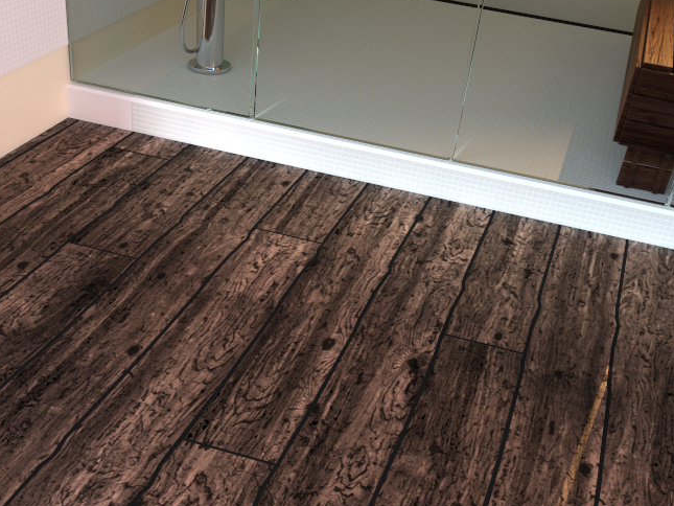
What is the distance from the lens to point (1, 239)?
2552 mm

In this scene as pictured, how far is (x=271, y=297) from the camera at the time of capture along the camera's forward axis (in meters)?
2.42

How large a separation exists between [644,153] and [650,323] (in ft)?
1.82

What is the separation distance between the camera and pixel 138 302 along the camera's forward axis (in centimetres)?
235

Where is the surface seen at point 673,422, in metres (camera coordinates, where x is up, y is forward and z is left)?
(-0.39, 2.12, -0.78)

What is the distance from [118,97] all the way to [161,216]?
658 mm

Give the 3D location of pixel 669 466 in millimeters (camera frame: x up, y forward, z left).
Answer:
(-466, 2000, -725)

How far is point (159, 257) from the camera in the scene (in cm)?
254

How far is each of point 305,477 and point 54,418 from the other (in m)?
0.55

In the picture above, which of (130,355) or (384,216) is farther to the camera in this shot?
(384,216)

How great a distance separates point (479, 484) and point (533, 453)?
166mm

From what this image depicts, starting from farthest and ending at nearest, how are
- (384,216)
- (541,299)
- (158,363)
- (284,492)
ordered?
(384,216)
(541,299)
(158,363)
(284,492)

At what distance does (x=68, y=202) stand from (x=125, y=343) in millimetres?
725

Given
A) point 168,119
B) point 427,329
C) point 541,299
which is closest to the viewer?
point 427,329

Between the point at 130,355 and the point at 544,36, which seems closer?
the point at 130,355

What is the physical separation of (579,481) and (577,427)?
17 cm

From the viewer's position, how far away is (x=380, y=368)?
221 cm

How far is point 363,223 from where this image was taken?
281cm

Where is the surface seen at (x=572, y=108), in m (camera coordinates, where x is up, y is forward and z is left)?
(0.43, 2.72, -0.70)

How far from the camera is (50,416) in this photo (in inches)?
77.9

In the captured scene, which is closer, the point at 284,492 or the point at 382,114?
the point at 284,492

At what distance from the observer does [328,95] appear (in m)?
2.95

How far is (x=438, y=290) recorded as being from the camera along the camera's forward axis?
8.27 ft
